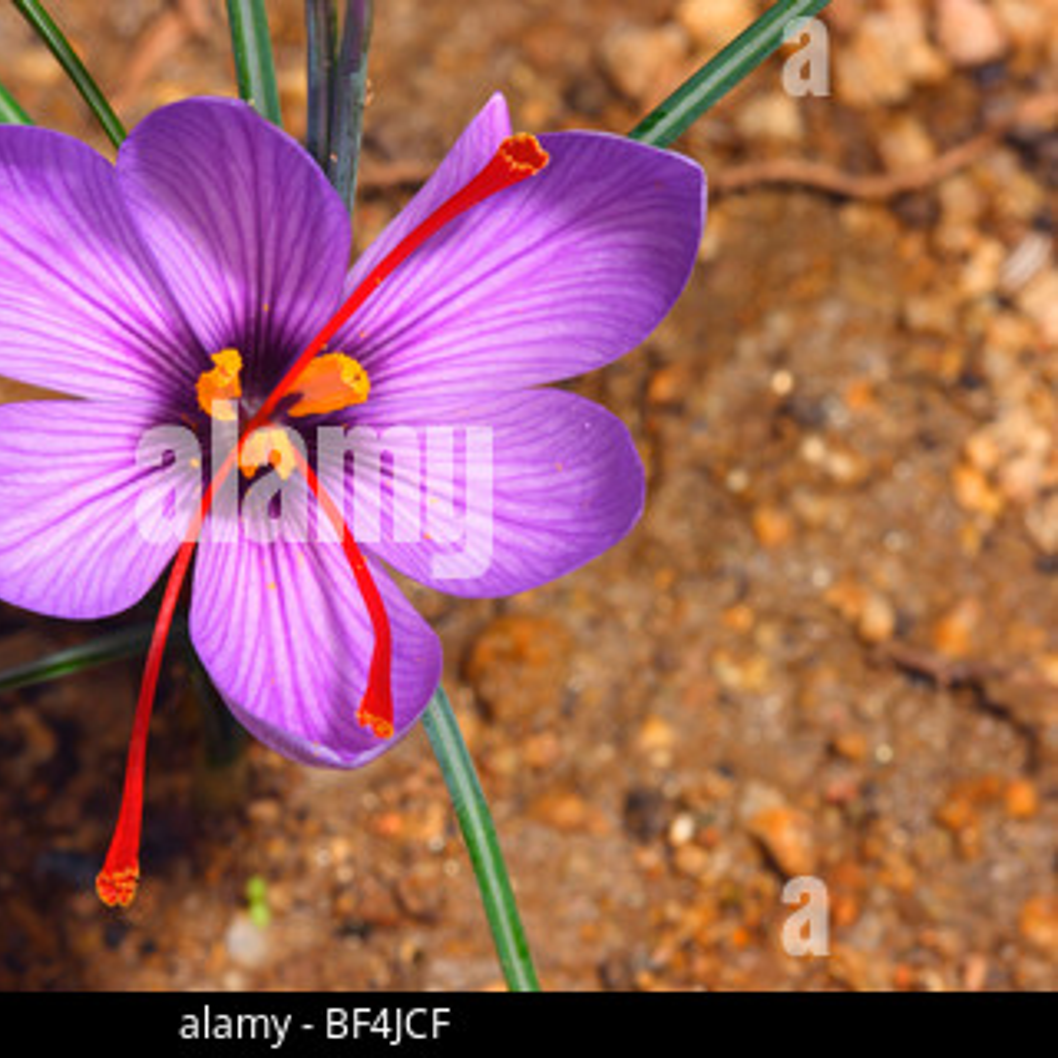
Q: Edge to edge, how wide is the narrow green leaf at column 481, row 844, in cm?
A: 0.2 cm
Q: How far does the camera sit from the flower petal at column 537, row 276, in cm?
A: 13.9 cm
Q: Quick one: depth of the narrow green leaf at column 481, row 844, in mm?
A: 148 mm
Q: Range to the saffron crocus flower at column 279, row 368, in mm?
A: 148 mm
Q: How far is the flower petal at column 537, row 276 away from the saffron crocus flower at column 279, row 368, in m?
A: 0.020 m
